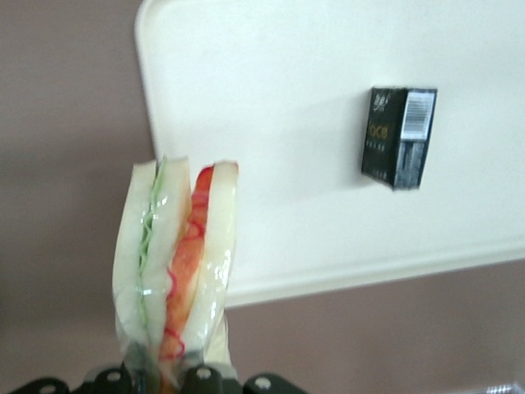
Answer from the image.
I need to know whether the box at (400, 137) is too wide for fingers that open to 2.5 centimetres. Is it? Yes
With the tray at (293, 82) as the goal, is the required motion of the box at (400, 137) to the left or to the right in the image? left
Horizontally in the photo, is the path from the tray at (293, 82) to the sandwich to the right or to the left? left
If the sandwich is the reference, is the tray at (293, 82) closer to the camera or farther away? farther
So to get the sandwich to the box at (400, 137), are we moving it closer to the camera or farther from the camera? farther
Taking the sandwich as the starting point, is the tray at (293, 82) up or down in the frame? up
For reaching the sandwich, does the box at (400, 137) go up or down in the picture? down
